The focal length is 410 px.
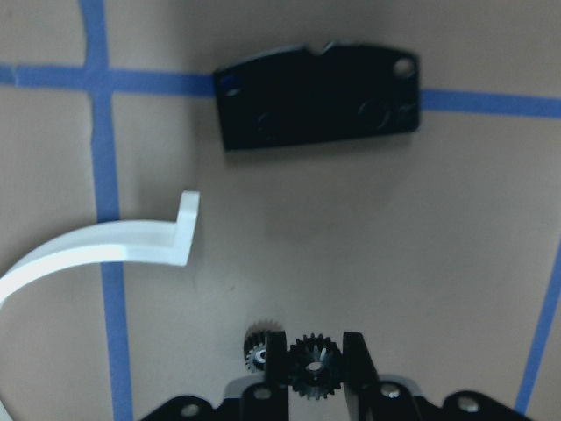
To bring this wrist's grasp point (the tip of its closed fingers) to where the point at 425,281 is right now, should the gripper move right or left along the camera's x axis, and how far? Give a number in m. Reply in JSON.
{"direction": "right", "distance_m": 0.064}

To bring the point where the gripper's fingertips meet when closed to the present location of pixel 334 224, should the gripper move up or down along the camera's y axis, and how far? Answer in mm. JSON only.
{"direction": "up", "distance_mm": 51}

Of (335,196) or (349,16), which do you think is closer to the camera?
(349,16)

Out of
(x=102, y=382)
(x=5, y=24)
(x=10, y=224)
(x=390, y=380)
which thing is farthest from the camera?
(x=102, y=382)

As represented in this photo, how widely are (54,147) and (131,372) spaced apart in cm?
11.7

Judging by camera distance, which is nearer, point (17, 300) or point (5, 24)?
point (5, 24)

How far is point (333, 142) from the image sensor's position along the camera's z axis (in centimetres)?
18.5

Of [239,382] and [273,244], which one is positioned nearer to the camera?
[239,382]

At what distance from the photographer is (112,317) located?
0.643 feet

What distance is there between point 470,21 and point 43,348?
0.819ft

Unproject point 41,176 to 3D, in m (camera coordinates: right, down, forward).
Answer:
(-0.103, -0.014, 0.171)

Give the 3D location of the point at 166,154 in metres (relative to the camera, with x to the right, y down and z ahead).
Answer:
(-0.051, -0.024, 0.176)

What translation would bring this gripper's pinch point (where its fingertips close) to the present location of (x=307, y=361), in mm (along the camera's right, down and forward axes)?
(-3, -3, -12)

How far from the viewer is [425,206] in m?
0.203

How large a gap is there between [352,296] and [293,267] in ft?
0.121

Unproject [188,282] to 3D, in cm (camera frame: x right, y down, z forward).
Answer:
(-4.7, 3.5, 19.6)

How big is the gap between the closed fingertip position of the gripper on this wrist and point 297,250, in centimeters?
5.5

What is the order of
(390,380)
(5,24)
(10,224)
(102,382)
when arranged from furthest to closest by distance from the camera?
(102,382)
(10,224)
(5,24)
(390,380)

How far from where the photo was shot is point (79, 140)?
0.169 m

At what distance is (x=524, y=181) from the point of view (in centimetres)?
20.7

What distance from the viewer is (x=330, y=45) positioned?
168mm

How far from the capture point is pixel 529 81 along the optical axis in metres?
0.191

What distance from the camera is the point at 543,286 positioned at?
23.0 cm

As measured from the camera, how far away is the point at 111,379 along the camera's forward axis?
20.6 cm

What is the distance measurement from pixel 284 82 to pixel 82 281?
0.129 meters

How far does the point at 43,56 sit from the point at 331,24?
116 millimetres

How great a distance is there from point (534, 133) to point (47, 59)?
221mm
